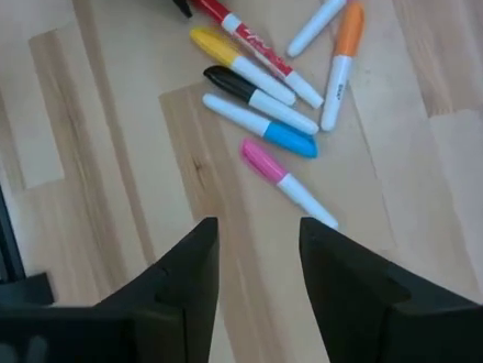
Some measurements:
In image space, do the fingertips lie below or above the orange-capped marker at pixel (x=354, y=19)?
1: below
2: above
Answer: 1
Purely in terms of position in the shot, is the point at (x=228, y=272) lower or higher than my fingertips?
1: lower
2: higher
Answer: 1
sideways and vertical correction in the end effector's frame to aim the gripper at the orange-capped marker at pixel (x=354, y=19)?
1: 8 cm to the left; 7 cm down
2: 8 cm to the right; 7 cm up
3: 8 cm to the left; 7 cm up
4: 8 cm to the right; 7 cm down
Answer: 2
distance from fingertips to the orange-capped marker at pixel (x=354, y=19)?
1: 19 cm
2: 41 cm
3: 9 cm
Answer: 1
